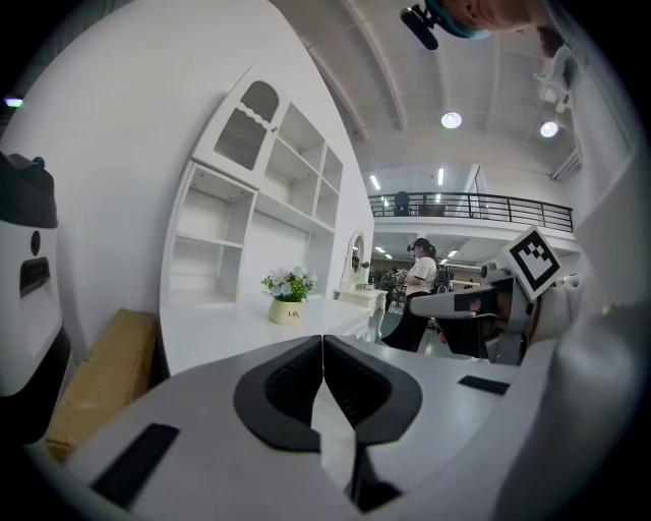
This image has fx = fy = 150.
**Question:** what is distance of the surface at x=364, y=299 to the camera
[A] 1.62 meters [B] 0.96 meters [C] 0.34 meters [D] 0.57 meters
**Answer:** [A] 1.62 meters

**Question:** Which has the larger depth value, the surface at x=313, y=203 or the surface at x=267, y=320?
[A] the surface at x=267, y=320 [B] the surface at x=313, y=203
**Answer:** [B] the surface at x=313, y=203

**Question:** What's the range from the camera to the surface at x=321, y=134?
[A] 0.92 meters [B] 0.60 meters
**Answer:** [A] 0.92 meters

